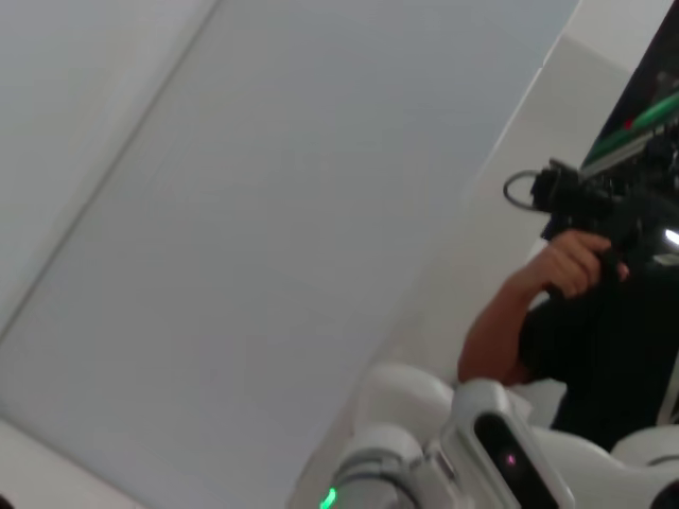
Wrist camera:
is the spot at (76, 53) closer than 20 cm to the camera
Answer yes or no.
No

depth check: the spot at (54, 83) vs the spot at (298, 206), which is farther
Reply in plain English.
Comparing the spot at (298, 206) and the spot at (54, 83), the more distant object is the spot at (298, 206).

What's the z-distance of the spot at (44, 376) from the camera? Give it in cm. Reply in plain English.
The distance from the camera to the spot at (44, 376) is 71.9 cm.

For this image, determine the depth of the spot at (42, 263). Give it in cm. Reply in plain English.
The spot at (42, 263) is at a depth of 71.0 cm.

50 cm: is the spot at (295, 100) farther than that from the camera? Answer yes or no.
Yes

i need the depth for the spot at (449, 95)
Give it in cm. Reply in plain English.
Measured from the camera, the spot at (449, 95) is 73.4 cm away.

